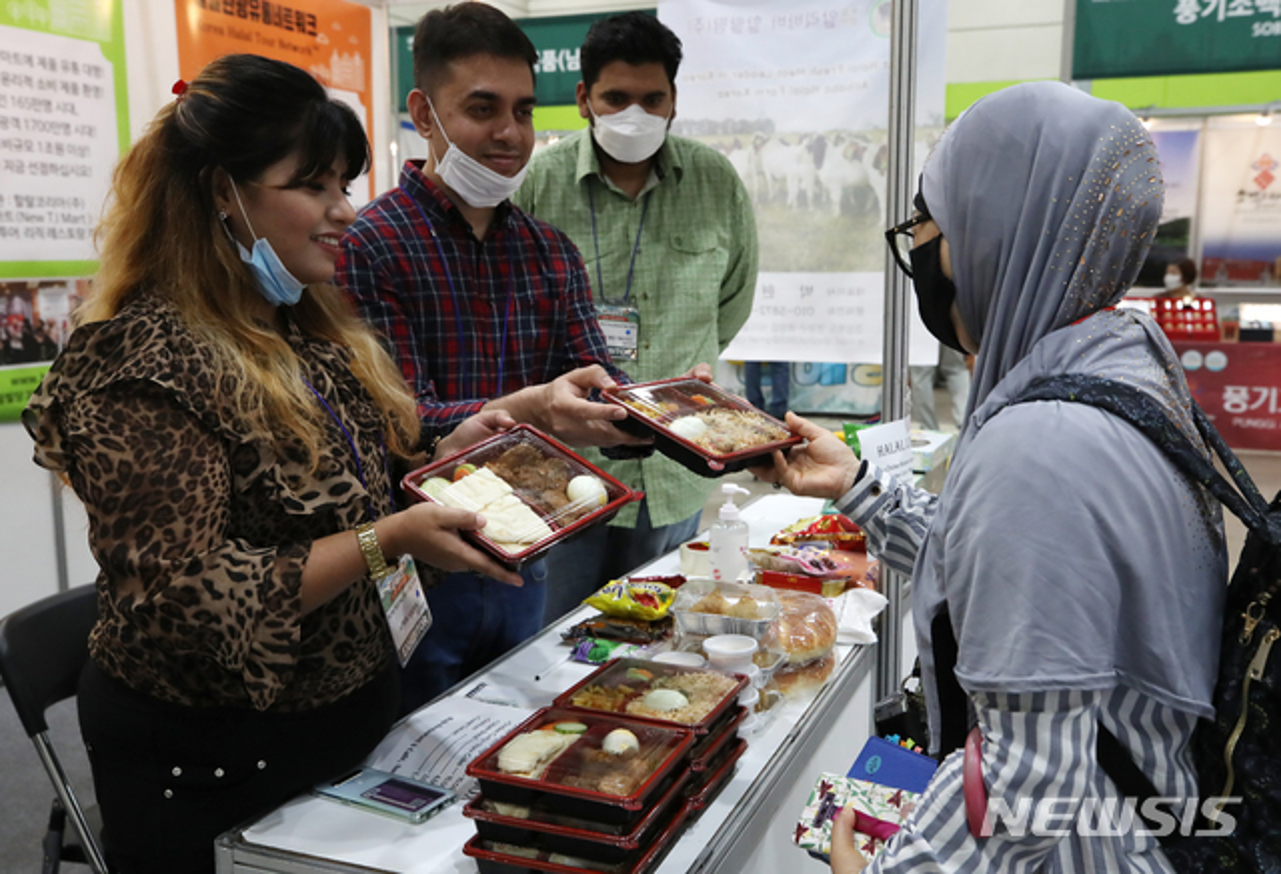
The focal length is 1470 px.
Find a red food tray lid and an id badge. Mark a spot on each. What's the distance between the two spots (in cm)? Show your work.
Red food tray lid: pixel (525, 487), depth ≈ 165.5 cm
Id badge: pixel (405, 607), depth ≈ 155.9 cm
Gap in the image plane ≈ 17.2 cm
Depth gap = 165.5 - 155.9 = 9.6 cm
Straight-line distance = √(gap in the image plane² + depth gap²) = √(17.2² + 9.6²) = 19.7 cm
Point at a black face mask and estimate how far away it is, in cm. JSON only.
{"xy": [935, 293], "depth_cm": 143.7}
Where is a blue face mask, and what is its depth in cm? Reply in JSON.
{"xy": [267, 267], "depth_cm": 160.9}
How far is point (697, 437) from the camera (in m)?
1.81
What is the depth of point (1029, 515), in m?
1.21
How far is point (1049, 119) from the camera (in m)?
1.33
